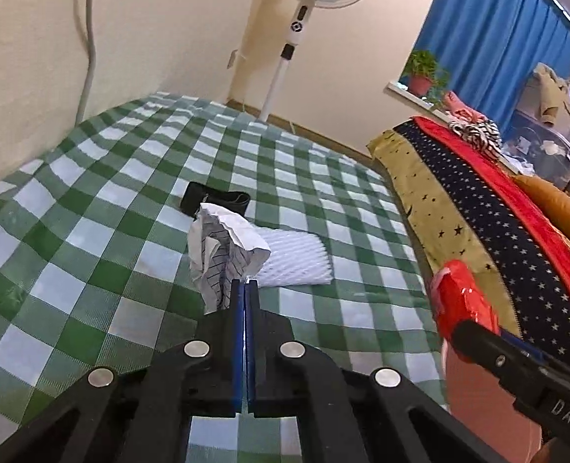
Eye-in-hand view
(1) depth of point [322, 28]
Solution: The depth is 123.0 cm.
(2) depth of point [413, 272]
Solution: The depth is 35.7 cm.
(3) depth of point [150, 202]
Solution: The depth is 26.9 cm.
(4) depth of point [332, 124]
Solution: The depth is 154.6 cm.
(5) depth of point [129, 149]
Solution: The depth is 31.5 cm.
